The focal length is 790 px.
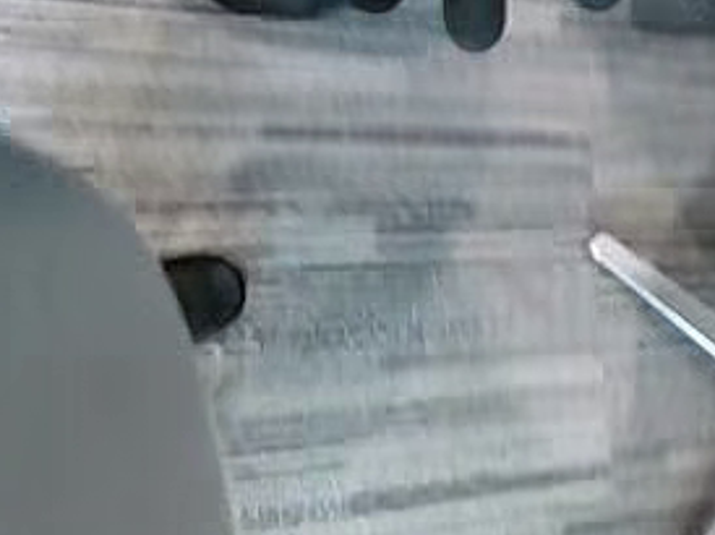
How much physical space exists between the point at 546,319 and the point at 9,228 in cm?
54.6

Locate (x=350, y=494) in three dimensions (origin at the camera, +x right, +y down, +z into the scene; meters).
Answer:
(0.000, 0.161, 0.608)

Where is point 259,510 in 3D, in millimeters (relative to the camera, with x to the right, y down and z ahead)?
(-61, 164, 596)

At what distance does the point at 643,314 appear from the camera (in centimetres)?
66.1

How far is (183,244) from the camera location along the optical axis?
0.596 meters

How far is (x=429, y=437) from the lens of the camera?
62.2 cm

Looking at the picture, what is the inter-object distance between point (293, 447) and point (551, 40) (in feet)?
1.279

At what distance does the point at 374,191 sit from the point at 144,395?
475mm

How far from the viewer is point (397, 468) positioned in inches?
24.27

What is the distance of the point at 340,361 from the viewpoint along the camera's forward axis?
61.2cm

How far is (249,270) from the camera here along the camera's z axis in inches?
23.74

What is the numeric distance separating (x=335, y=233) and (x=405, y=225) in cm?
5.5

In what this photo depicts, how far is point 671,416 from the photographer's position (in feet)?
2.167

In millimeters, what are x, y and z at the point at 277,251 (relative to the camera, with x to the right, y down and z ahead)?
(-55, -13, 608)

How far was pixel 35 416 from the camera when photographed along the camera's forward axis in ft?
0.436

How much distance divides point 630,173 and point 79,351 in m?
0.600

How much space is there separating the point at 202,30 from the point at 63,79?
0.097 metres

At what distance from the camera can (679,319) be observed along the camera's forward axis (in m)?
0.625
